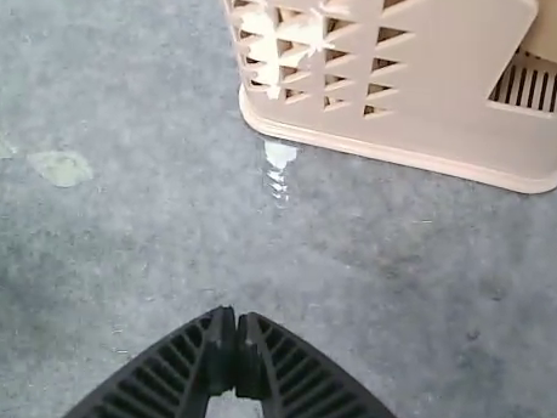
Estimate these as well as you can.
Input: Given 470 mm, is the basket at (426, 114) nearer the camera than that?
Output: Yes.
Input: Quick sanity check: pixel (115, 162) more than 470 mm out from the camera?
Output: No.
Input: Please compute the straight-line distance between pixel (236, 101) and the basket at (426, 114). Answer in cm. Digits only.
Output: 9
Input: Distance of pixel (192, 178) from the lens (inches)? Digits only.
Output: 9
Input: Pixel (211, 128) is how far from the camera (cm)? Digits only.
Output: 25
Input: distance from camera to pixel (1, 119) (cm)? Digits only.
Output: 25
